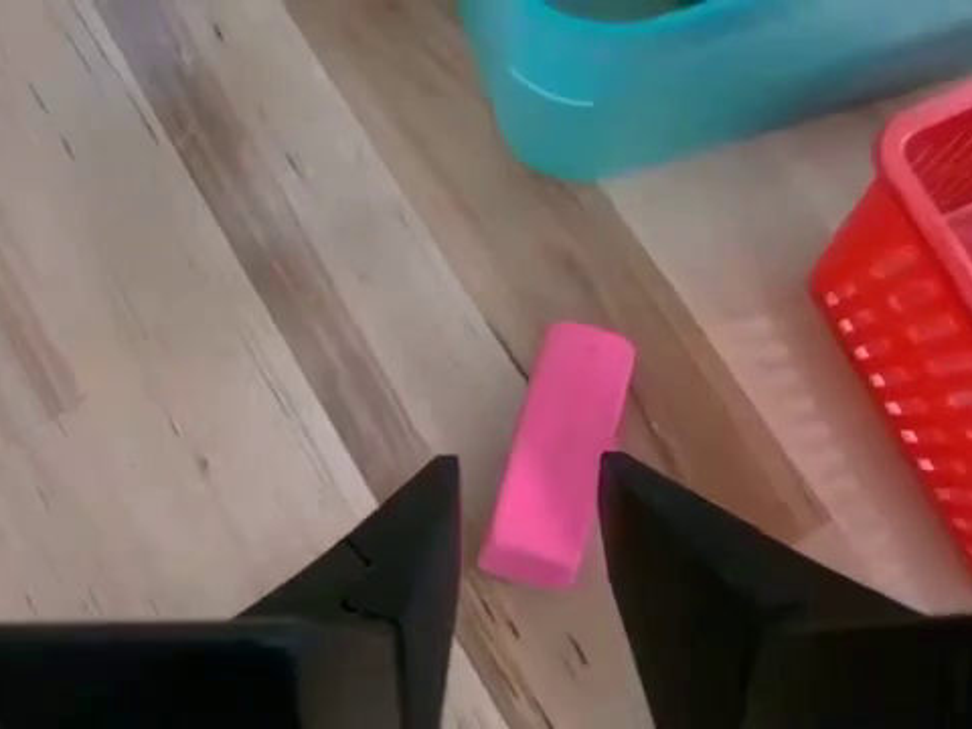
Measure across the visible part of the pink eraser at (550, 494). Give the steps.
Actual span ≈ 5.8 cm
Edge pixels: (526, 584), (597, 328)
Span in pixels = sqrt((597 - 526)^2 + (584 - 328)^2) = 266 px
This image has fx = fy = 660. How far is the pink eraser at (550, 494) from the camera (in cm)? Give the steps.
Distance from the camera = focal length * actual span / span in pixels = 660 * 5.8 / 266 = 14.4 cm
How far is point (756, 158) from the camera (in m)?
0.170
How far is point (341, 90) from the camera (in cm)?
17.4
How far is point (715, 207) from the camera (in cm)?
16.8
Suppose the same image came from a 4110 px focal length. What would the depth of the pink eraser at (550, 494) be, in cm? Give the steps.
Distance from the camera = focal length * actual span / span in pixels = 4110 * 5.8 / 266 = 89.6 cm
